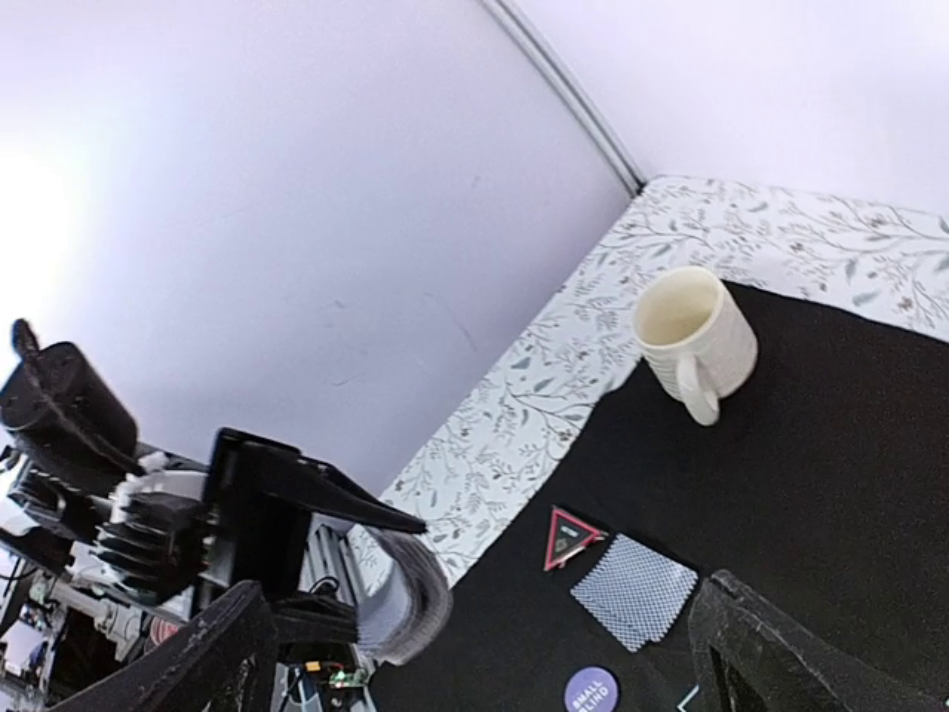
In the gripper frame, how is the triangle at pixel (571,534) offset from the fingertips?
right 3.3 inches, then down 9.6 inches, then forward 10.2 inches

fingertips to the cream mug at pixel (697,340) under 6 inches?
no

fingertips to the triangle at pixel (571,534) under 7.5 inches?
no

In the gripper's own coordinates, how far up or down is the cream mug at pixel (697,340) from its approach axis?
down 2.5 inches

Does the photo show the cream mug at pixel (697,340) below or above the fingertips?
above

